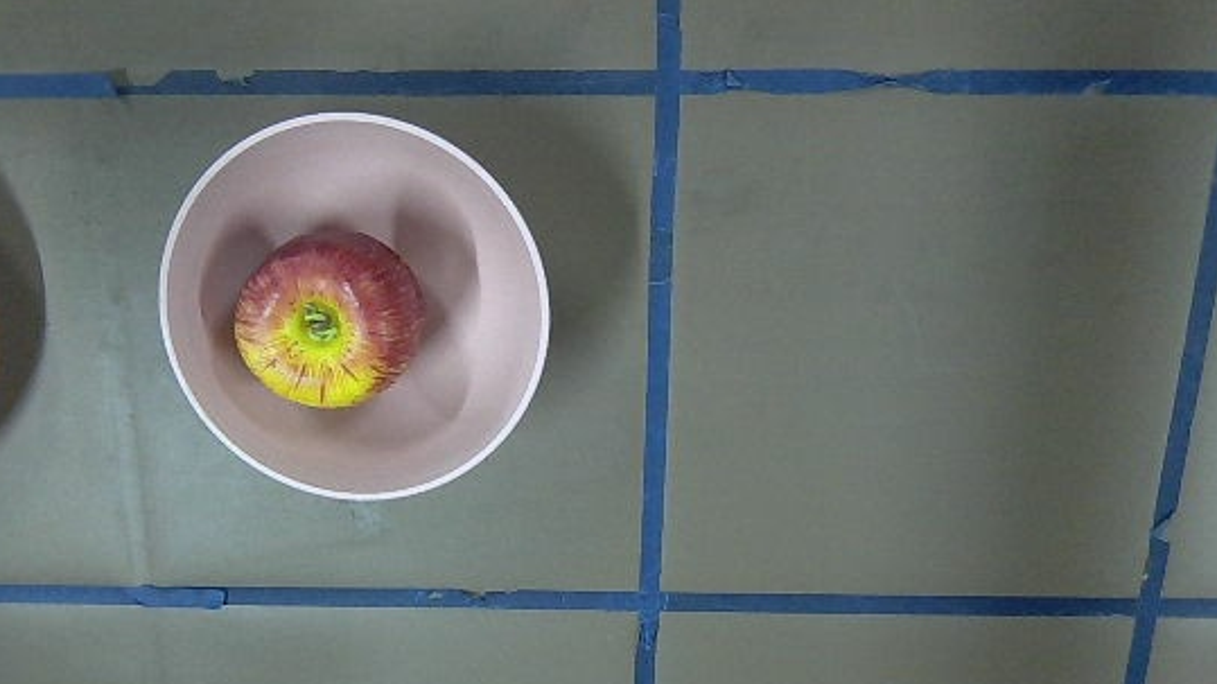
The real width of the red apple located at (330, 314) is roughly 7.3 centimetres.
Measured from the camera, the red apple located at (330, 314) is 39.9 centimetres away.
